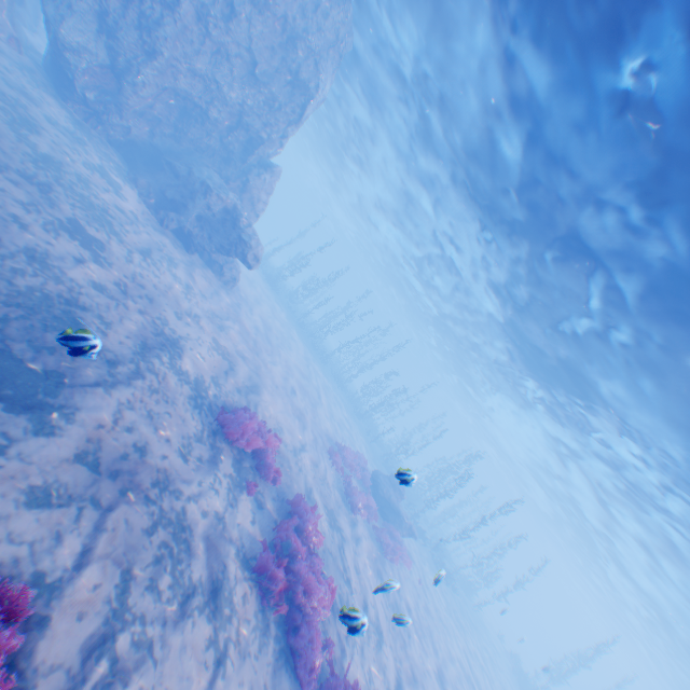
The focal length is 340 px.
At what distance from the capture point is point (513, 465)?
156 ft

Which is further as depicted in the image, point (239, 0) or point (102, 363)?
point (239, 0)

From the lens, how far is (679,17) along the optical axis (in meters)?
6.38

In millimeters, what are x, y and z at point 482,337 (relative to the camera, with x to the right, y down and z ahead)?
(10988, -560, 27578)

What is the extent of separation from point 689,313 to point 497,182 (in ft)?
26.3

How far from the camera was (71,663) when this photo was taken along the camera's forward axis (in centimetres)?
379

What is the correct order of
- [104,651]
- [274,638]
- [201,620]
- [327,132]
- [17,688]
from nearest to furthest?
[17,688]
[104,651]
[201,620]
[274,638]
[327,132]

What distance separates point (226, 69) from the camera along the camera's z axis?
1509 cm

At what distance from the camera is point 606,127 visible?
8.79 meters

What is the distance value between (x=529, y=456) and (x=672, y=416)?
26.2 m

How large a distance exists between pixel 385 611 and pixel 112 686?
10.8 metres

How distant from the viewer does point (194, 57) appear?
14.1m

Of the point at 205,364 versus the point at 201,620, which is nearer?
the point at 201,620

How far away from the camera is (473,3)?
10.2 meters

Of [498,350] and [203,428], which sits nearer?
[203,428]

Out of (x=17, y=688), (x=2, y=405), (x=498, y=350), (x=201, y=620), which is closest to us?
(x=17, y=688)

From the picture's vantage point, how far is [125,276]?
9680mm

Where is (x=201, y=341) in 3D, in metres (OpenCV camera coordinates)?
(-4.84, -0.13, 11.61)

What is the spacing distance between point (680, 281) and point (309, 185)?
70048 mm

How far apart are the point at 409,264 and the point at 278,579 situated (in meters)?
31.6

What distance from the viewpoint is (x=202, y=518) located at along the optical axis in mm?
6828

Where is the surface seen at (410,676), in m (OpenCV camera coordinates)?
(2.09, 10.62, 11.05)

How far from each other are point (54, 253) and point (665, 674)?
65.2m
